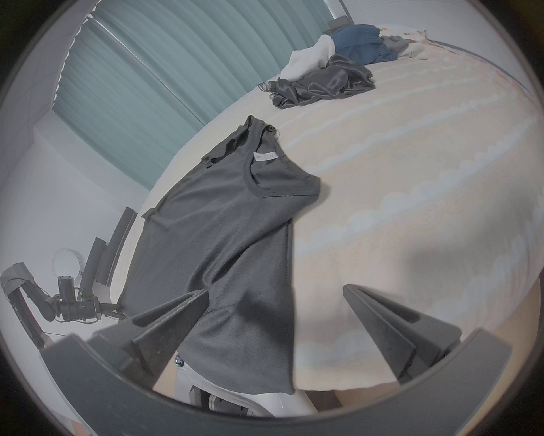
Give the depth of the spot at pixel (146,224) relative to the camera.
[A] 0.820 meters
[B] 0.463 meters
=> B
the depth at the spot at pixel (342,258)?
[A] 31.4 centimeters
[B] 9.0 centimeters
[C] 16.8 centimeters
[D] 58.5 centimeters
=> B
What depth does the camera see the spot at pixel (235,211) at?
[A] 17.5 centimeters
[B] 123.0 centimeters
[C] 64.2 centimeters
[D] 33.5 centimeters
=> A
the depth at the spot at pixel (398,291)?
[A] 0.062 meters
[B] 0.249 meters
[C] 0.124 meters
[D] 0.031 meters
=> A
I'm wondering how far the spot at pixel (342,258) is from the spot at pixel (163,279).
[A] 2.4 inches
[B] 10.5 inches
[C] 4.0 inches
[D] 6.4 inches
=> B
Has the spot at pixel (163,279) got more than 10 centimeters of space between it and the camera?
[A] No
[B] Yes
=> B
